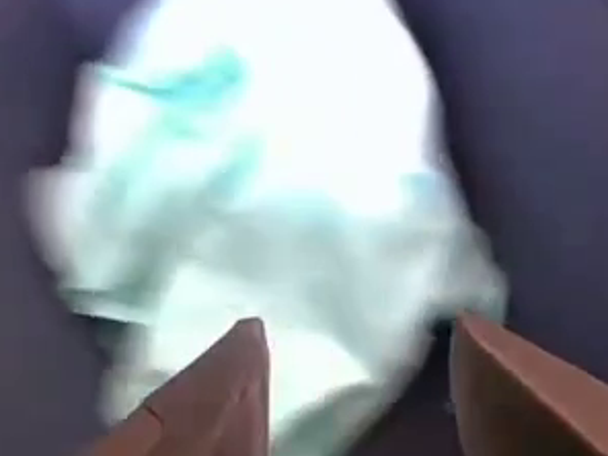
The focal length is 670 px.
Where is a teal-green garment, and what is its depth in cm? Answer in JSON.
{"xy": [253, 198], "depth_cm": 38.7}
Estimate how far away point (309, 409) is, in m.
0.38
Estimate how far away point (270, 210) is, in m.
0.39
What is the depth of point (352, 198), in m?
0.37
